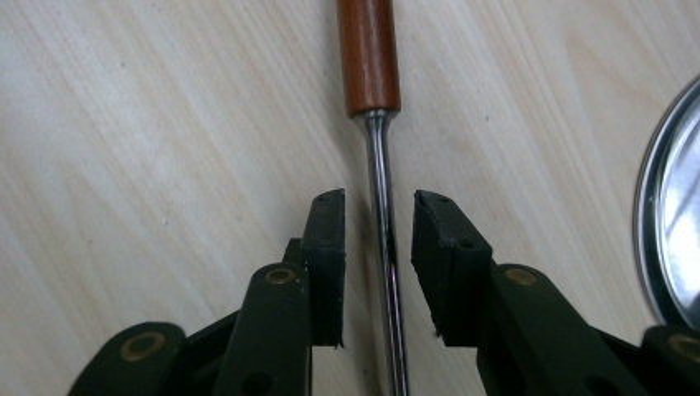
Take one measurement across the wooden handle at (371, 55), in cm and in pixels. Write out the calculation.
True size ≈ 1.7 cm
Edges: (341, 58), (396, 54)
Size in the image = √((396 − 341)² + (58 − 54)²) = 55 px
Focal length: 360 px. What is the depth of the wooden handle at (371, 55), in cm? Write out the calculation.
Depth = focal length × true size ÷ size in the image = 360 × 1.7 ÷ 55 = 11.1 cm
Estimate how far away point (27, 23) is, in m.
0.11
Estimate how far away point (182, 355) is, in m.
0.06
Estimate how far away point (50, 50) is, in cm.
11.1
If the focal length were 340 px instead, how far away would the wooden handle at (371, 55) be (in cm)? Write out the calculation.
Depth = focal length × true size ÷ size in the image = 340 × 1.7 ÷ 55 = 10.5 cm
